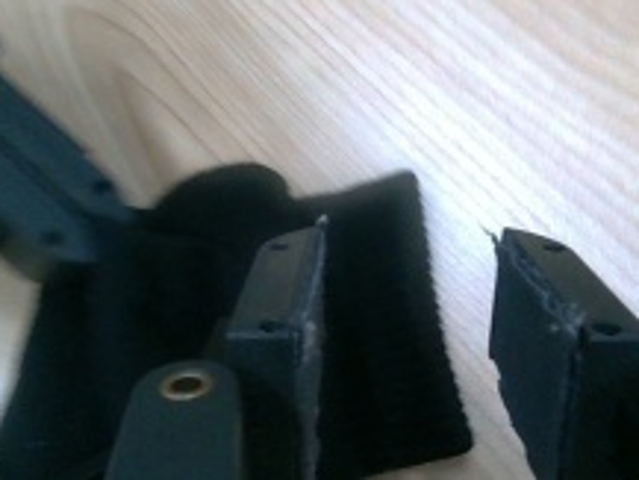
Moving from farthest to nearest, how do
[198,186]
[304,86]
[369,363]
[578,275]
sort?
[304,86] > [198,186] > [369,363] > [578,275]

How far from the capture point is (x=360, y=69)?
0.678 feet

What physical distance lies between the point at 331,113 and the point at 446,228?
0.175 ft

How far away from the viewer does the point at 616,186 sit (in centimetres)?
17.4

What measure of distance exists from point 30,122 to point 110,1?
0.125 metres

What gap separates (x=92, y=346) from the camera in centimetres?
10.5

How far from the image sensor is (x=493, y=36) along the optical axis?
20.6cm

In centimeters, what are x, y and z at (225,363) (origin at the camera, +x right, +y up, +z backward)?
(-1.1, -1.5, -7.6)

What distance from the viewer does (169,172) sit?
19.6 cm

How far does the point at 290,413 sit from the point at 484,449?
0.277 feet

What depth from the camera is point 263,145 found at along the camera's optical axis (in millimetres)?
196

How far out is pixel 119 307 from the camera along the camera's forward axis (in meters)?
0.107

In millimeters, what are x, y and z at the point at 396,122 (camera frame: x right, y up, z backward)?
(23, 36, -194)

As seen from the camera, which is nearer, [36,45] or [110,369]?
[110,369]

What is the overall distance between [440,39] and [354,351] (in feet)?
0.365

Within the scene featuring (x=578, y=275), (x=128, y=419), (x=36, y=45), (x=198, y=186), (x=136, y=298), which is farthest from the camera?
(x=36, y=45)

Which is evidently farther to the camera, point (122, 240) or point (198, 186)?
point (198, 186)

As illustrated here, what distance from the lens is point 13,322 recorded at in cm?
17.8

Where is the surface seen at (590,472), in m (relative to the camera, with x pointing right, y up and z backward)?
(0.034, -0.029, -0.078)

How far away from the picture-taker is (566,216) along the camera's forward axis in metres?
0.172

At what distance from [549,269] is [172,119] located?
0.485 ft

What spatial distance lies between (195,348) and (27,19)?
0.179 m

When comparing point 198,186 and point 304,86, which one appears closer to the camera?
point 198,186
